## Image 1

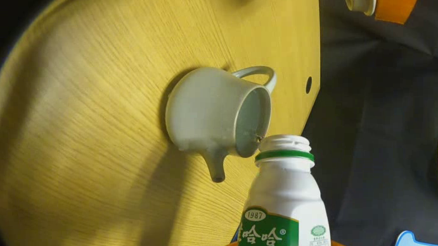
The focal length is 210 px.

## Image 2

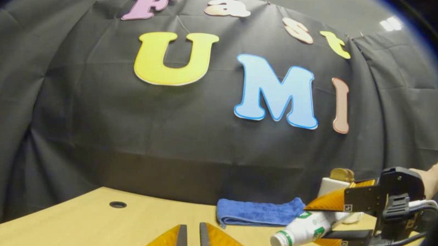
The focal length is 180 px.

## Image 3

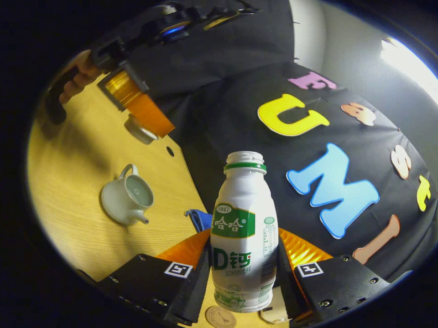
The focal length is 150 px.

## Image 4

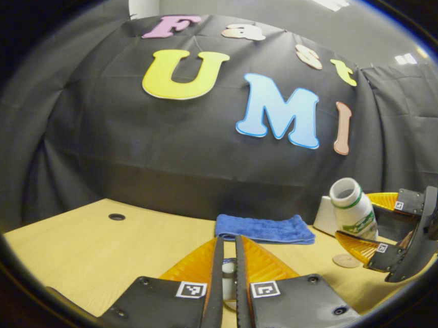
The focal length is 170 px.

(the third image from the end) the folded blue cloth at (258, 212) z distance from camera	49 centimetres
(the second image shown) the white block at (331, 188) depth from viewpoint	56 centimetres
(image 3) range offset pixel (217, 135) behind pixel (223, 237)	58 centimetres
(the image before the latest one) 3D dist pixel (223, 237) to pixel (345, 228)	49 centimetres
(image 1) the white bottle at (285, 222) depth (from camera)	8 centimetres
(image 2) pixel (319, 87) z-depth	75 centimetres
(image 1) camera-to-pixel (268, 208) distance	9 centimetres
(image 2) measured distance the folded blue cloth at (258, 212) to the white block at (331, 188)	35 centimetres
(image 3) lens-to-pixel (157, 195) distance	40 centimetres
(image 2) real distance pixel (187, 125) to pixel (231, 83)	26 centimetres
